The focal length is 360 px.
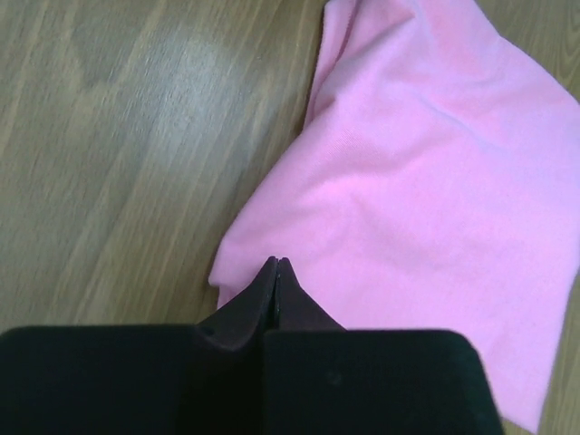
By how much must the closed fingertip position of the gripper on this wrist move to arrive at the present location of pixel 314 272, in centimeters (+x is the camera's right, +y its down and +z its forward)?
(1.6, 0.7, 1.9)

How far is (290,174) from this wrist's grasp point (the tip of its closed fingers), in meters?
0.039

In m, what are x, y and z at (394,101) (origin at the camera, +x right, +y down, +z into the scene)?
(0.050, -0.059, 0.172)

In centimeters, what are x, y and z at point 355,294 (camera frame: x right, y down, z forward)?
(3.1, 3.5, 17.5)

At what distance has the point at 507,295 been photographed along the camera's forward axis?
0.665ft

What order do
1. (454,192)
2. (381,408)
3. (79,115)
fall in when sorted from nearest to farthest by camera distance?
1. (381,408)
2. (79,115)
3. (454,192)

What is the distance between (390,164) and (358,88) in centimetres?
4.0

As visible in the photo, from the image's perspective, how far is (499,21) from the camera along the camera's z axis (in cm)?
24.0

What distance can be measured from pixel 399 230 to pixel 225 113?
0.342 ft

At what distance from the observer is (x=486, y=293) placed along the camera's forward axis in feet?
0.651

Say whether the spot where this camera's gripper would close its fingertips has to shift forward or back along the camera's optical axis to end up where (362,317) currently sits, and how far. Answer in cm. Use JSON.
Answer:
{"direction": "forward", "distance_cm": 2.7}

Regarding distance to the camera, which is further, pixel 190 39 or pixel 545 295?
pixel 545 295

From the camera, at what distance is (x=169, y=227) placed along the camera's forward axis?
16.4cm

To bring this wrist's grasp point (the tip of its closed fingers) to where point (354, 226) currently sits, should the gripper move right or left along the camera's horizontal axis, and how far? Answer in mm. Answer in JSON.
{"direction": "right", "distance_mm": 36}

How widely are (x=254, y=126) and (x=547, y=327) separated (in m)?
0.205

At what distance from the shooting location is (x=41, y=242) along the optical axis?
0.478 ft

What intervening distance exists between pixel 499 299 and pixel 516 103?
0.380 ft

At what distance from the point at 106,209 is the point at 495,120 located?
0.212 meters

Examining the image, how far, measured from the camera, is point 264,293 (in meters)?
0.102

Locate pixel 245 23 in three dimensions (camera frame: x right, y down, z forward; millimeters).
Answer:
(-24, -100, 176)

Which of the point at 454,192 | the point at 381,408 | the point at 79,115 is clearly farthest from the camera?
the point at 454,192

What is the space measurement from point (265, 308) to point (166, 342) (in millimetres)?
60

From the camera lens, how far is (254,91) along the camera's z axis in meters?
0.178

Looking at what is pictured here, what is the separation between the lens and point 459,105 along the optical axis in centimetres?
19.4

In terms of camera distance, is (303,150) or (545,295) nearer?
(303,150)

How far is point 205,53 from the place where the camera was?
0.169 meters

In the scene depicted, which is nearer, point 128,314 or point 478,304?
point 128,314
